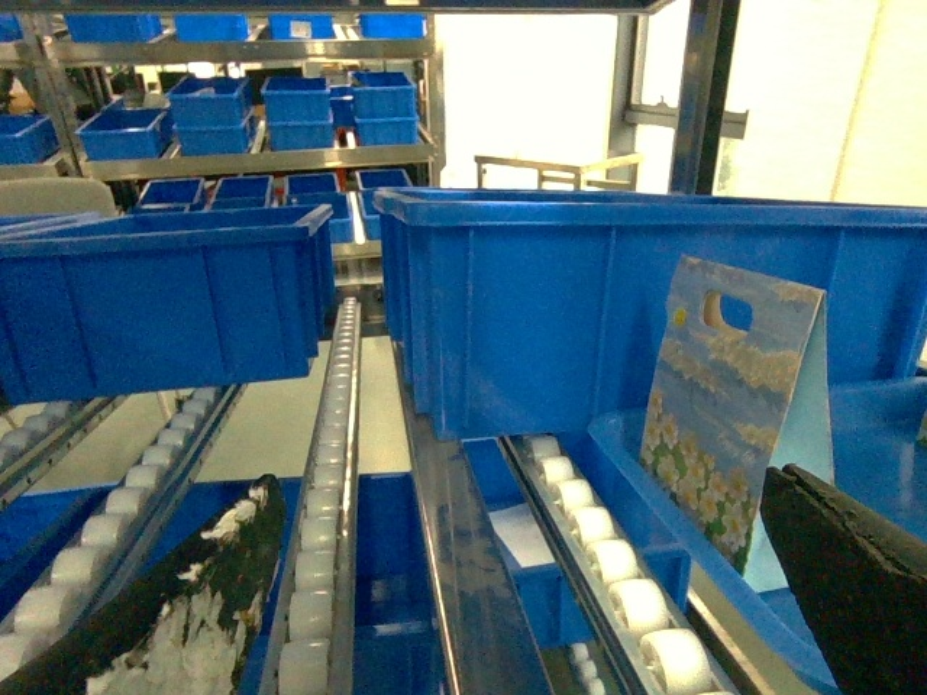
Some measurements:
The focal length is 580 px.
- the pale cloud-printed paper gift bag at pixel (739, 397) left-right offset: 12.4 centimetres right
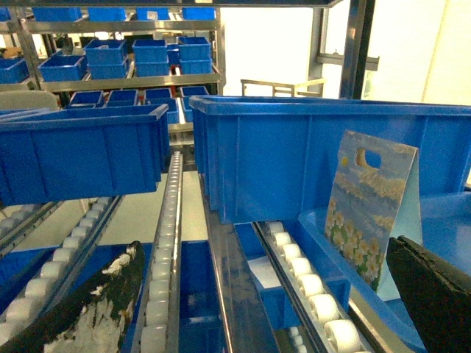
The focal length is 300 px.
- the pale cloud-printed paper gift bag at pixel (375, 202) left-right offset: 12.4 centimetres right
